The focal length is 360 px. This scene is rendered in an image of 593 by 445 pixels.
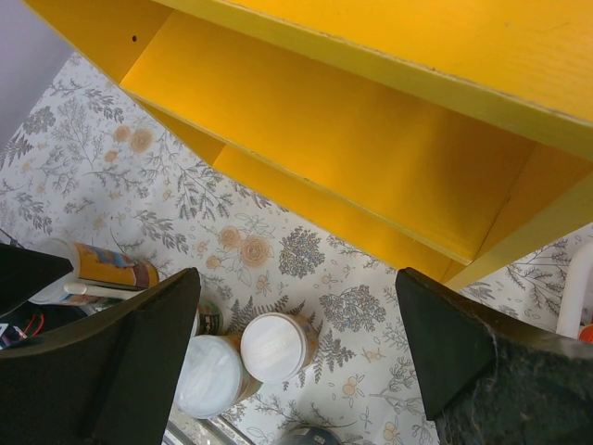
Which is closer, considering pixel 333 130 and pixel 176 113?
pixel 333 130

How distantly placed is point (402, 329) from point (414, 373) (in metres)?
0.046

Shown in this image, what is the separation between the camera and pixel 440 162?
236 millimetres

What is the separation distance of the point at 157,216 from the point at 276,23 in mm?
448

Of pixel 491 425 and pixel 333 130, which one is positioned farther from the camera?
pixel 333 130

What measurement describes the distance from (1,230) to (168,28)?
0.469m

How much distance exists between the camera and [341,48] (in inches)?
3.86

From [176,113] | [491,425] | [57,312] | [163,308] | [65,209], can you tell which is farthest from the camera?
[65,209]

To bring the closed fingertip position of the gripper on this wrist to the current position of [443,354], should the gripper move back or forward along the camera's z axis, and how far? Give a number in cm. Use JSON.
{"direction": "back", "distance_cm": 5.0}

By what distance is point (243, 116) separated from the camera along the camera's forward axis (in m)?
0.282

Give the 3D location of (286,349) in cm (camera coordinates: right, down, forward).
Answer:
(-1.2, 11.6, 34.5)

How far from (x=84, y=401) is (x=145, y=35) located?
0.335 meters

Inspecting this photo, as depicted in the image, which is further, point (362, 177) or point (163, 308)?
point (362, 177)

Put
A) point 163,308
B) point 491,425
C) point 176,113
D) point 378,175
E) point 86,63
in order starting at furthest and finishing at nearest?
point 86,63 → point 176,113 → point 378,175 → point 163,308 → point 491,425

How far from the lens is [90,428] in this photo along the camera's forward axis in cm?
7.4

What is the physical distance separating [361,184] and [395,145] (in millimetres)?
35

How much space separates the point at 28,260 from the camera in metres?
0.299

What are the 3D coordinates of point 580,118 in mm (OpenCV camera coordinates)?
(59, -23, 76)

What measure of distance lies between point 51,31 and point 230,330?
63.3 cm

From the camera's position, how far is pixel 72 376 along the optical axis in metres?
0.068

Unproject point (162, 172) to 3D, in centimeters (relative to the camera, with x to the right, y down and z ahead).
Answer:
(-19.8, -7.8, 52.3)

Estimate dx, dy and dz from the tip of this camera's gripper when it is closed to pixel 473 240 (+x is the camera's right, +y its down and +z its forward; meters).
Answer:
(0.106, -0.010, 0.069)

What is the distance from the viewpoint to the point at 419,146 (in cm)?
24.2

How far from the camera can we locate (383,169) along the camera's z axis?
24.4 cm

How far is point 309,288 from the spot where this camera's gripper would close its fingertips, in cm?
28.6

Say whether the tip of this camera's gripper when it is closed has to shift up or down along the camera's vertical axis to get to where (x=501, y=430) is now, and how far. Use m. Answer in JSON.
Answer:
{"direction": "down", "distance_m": 0.023}

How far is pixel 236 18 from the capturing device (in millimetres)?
112
